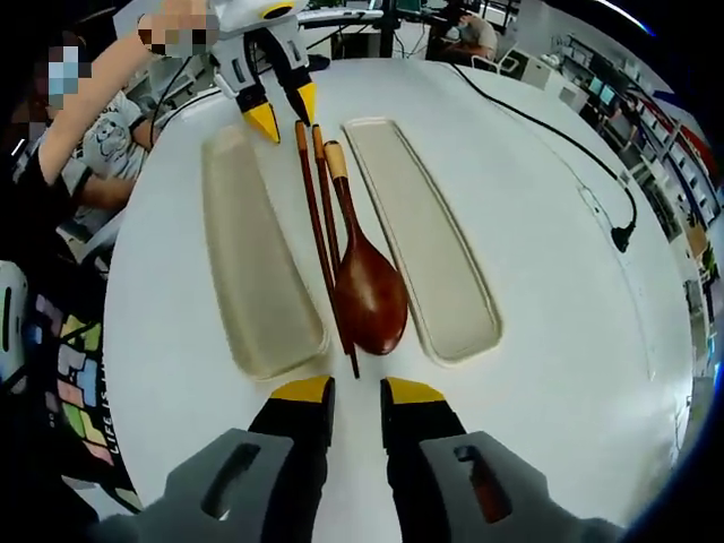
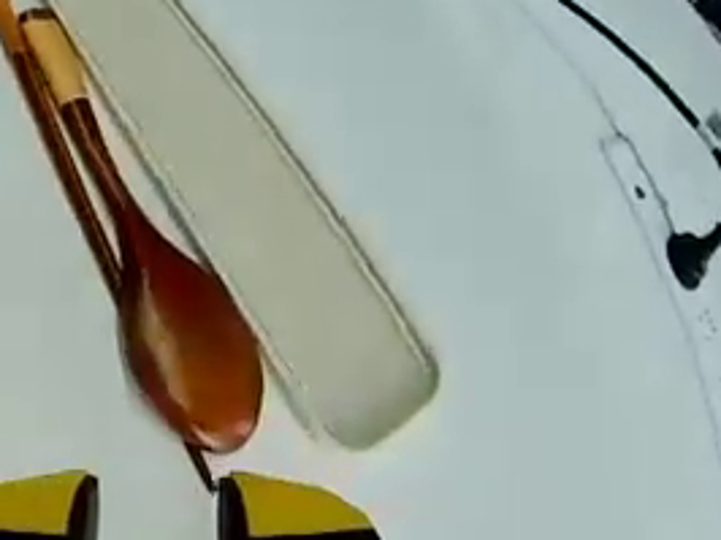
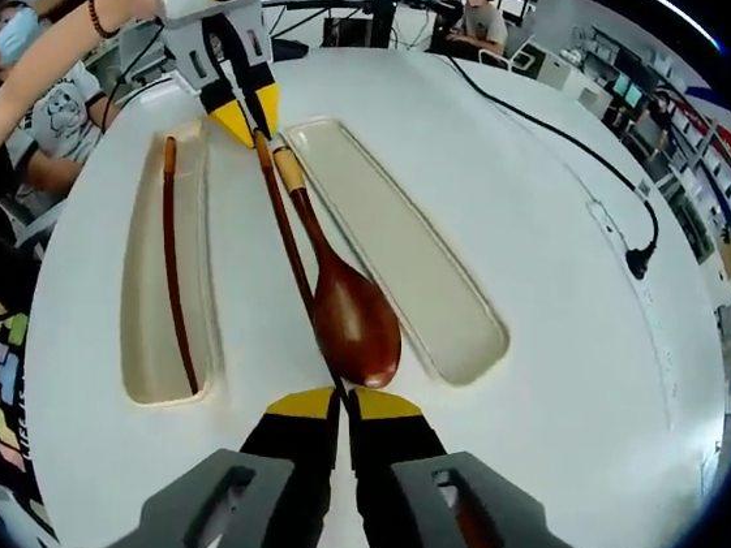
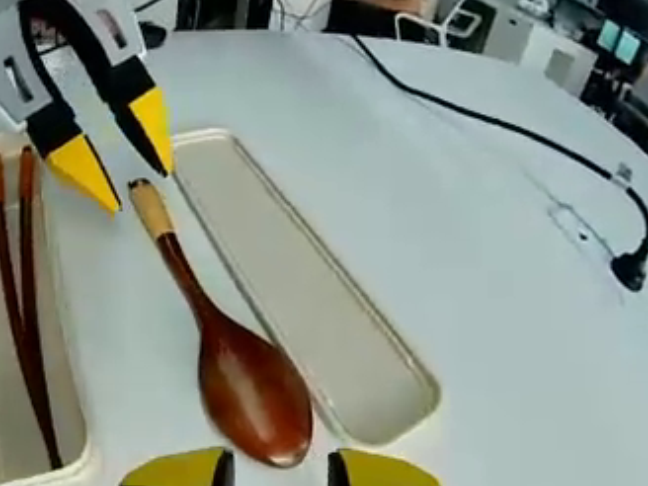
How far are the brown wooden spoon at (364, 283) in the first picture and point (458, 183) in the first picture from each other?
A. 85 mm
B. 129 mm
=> B.
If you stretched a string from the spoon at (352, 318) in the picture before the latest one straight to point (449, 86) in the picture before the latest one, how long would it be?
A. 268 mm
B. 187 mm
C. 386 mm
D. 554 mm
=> C.
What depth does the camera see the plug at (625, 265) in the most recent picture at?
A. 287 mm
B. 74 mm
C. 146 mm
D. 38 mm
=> A.
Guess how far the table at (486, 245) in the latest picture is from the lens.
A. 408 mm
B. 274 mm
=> B.
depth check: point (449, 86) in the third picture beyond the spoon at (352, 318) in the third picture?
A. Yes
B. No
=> A.
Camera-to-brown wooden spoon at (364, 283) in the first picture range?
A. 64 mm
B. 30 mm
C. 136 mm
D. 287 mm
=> C.
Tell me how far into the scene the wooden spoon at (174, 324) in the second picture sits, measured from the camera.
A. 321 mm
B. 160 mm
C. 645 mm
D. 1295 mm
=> B.
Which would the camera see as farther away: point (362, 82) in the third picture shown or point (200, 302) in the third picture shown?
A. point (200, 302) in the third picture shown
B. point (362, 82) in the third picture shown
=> B.
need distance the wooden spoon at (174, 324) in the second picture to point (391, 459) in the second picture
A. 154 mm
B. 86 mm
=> B.
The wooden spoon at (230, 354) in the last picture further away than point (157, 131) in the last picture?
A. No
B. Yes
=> A.
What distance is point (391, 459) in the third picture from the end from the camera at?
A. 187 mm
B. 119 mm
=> A.
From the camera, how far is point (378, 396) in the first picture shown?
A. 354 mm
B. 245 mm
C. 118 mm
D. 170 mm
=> C.
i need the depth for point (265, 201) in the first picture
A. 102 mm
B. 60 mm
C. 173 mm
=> C.
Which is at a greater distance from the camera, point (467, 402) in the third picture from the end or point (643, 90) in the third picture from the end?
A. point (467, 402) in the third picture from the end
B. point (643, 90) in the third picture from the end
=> B.
